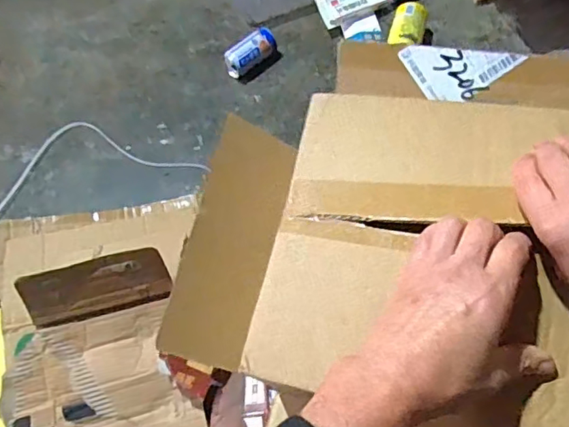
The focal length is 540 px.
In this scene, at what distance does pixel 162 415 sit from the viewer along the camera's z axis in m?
0.710

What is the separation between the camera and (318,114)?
1.458 ft

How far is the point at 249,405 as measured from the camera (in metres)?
0.677

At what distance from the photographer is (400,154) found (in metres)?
0.411

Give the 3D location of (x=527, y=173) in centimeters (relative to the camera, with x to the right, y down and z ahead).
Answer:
(16.1, -2.7, 35.0)

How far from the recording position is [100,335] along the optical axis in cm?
73.1

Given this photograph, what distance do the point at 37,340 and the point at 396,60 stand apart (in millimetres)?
584

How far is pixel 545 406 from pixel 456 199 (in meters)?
0.146

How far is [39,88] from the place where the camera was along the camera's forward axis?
1.078 m

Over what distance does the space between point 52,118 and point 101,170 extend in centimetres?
17.1

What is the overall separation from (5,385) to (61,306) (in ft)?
0.433

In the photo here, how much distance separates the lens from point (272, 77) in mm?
1077

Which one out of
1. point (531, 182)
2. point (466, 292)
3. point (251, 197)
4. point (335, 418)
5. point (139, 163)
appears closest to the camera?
point (335, 418)

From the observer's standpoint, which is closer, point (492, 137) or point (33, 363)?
point (492, 137)

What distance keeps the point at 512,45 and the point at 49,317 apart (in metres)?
0.994

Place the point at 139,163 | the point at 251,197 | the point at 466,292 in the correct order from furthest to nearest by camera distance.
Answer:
the point at 139,163, the point at 251,197, the point at 466,292

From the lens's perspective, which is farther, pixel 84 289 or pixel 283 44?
pixel 283 44

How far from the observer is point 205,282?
0.470m

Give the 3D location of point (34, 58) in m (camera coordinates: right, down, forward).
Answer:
(-0.501, -0.310, 1.111)

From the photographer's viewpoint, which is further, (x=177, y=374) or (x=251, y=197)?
(x=177, y=374)

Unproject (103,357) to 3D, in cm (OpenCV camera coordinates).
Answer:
(-24.0, 19.2, 72.6)

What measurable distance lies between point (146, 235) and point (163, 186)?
15.7 cm

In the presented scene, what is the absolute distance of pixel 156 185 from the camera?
3.136 feet
